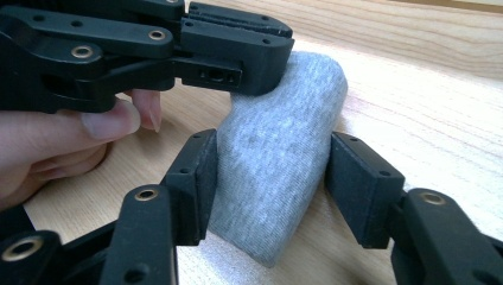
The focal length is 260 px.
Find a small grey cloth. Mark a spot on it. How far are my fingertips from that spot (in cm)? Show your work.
Where the fingertips would meet: at (271, 162), depth: about 11.2 cm
Small grey cloth: at (278, 125), depth: about 9.3 cm
Ahead = object depth - fingertip depth = 9.3 - 11.2 = -1.9 cm
Right of the fingertips: about 0.1 cm
Down from the fingertips: about -1.5 cm
Distance = sqrt(ahead^2 + right^2 + down^2) = sqrt((-1.9)^2 + 0.1^2 + (-1.5)^2) = 2.4 cm
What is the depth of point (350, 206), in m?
0.080
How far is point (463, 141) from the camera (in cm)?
9.9
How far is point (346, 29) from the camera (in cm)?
14.6
